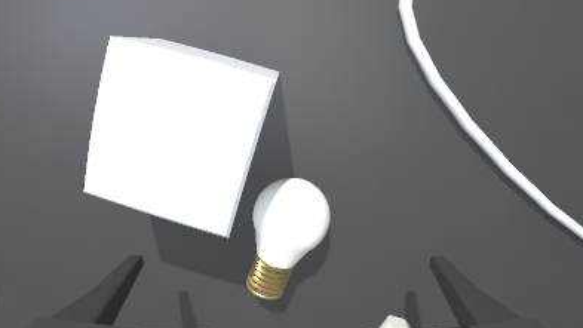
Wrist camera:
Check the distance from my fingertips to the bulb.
11 millimeters

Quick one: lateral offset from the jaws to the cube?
30 millimeters to the left

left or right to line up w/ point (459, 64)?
right

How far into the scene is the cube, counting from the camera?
101 millimeters

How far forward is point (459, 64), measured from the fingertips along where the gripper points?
38 millimeters

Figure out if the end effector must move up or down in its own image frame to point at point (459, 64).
up

